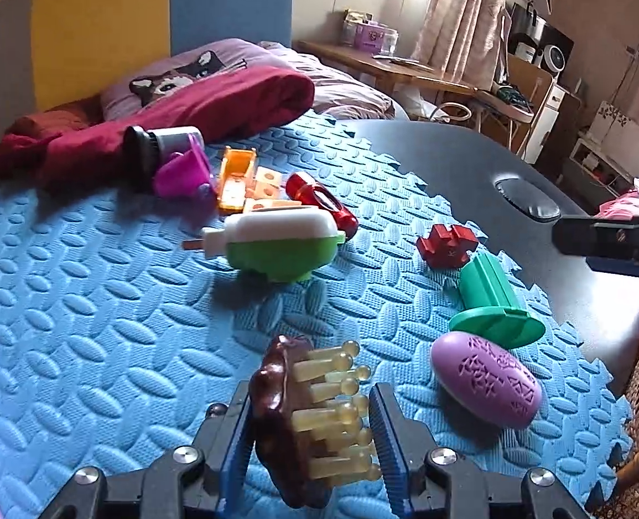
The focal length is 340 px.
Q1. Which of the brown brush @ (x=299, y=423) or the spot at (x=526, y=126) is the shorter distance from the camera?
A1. The brown brush @ (x=299, y=423)

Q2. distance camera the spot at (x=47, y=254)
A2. 20.0 cm

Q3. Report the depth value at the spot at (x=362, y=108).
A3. 59.9 cm

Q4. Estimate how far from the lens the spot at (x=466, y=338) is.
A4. 16.9 cm

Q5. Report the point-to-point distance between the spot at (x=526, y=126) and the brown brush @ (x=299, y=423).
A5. 236.5 cm

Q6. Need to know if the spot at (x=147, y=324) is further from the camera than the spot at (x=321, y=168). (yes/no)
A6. No

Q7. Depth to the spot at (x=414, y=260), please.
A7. 25.9 cm

